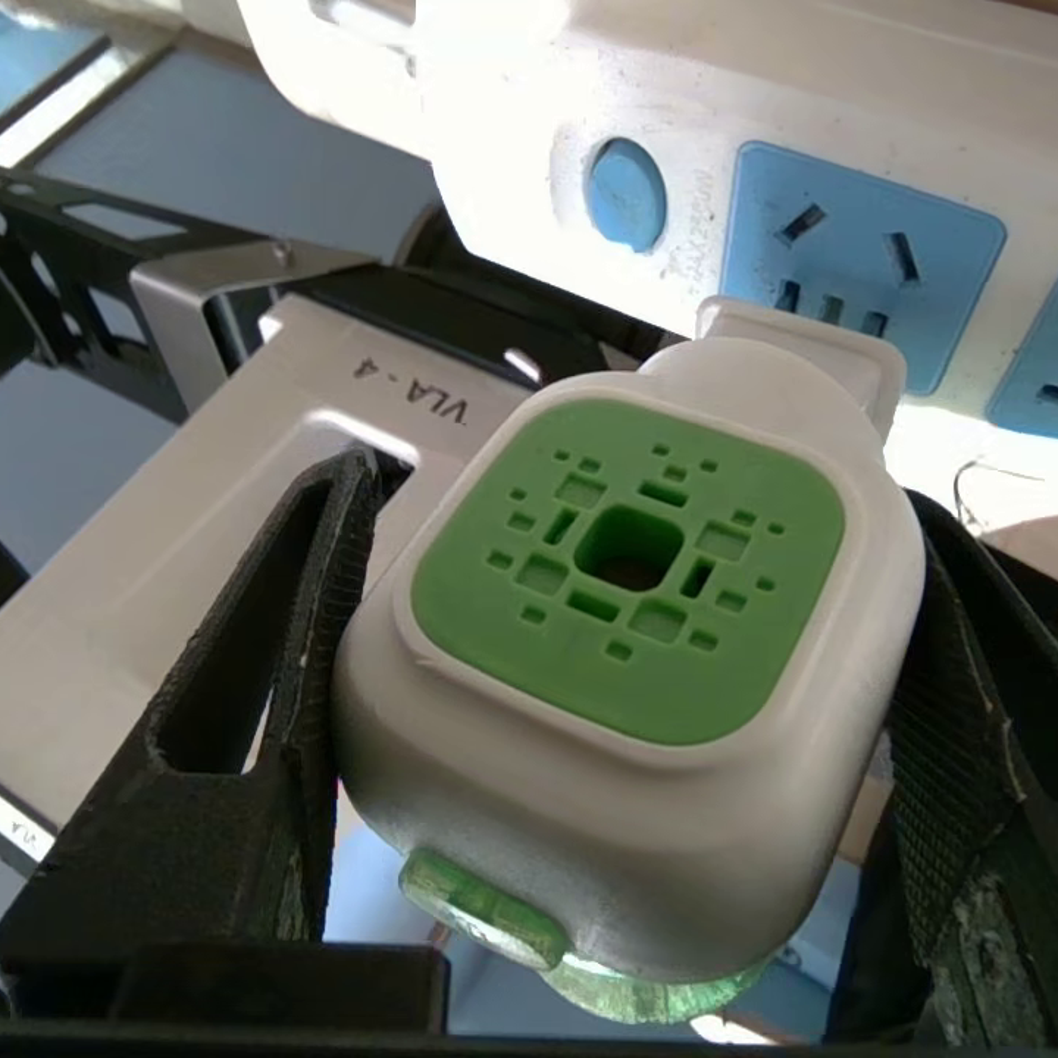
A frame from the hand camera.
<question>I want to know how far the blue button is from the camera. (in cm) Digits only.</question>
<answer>14.9</answer>
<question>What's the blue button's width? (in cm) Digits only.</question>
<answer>1.4</answer>
